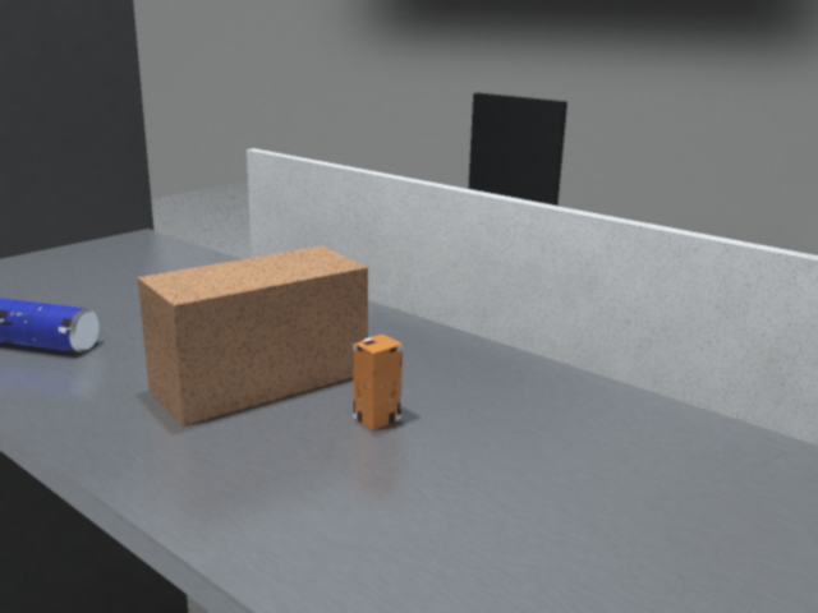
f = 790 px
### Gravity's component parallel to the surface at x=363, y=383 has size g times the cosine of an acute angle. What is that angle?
approximately 0 degrees

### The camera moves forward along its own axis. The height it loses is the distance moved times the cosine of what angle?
approximately 70 degrees

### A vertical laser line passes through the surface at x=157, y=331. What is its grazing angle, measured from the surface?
approximately 0 degrees

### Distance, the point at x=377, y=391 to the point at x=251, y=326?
approximately 0.145 m

